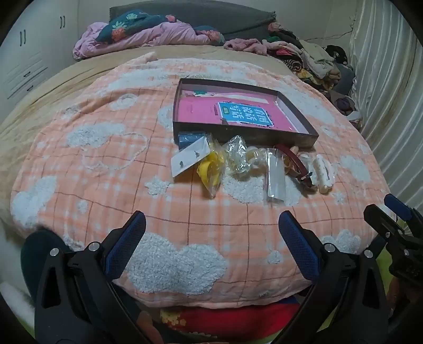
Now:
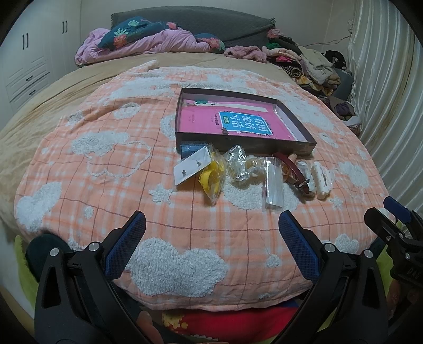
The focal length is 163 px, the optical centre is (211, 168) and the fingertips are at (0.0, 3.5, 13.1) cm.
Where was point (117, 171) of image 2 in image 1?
[112, 163]
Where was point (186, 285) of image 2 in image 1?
[184, 282]
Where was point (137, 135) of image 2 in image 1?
[134, 126]
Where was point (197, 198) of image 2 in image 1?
[195, 191]
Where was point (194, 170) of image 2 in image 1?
[192, 161]
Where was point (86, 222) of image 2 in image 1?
[80, 217]
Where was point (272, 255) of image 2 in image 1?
[274, 251]
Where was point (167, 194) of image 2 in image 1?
[164, 186]
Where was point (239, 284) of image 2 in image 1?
[239, 281]
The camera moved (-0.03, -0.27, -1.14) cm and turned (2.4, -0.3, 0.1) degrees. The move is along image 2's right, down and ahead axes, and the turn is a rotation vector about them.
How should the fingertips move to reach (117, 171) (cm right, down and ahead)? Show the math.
Same point in image 1: (112, 163)
Lens distortion: too large to triangulate
Estimated depth ≈ 23.7 cm
Right of the camera ≈ -15.5 cm
Down from the camera ≈ 0.4 cm
From the fingertips = (right, down, depth) − fingertips = (-15.5, 0.4, 23.7) − (0.0, 3.5, 13.1) = (-15.5, -3.1, 10.6) cm
Between the fingers? no
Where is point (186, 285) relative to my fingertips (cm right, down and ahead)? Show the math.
Same point in image 1: (184, 282)
Lens distortion: too large to triangulate
Estimated depth ≈ 17.3 cm
Right of the camera ≈ -3.3 cm
Down from the camera ≈ 15.4 cm
From the fingertips = (right, down, depth) − fingertips = (-3.3, 15.4, 17.3) − (0.0, 3.5, 13.1) = (-3.3, 11.9, 4.2) cm
Between the fingers? no
